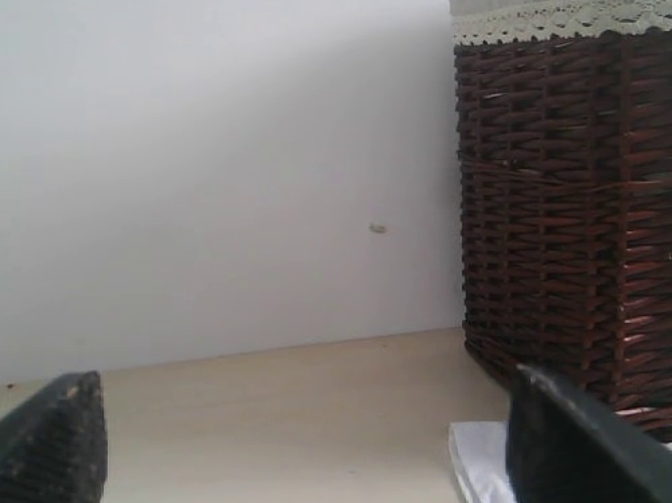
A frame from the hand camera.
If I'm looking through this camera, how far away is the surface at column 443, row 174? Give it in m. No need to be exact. Depth: 0.68 m.
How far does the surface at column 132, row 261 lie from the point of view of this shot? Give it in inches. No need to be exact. Estimated at 26 in.
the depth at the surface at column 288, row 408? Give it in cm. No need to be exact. About 59 cm from the camera.
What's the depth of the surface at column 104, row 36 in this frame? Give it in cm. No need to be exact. Looks like 59 cm.
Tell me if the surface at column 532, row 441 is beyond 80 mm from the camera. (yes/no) yes
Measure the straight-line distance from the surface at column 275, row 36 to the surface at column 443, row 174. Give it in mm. Roughly 216 mm in a straight line.
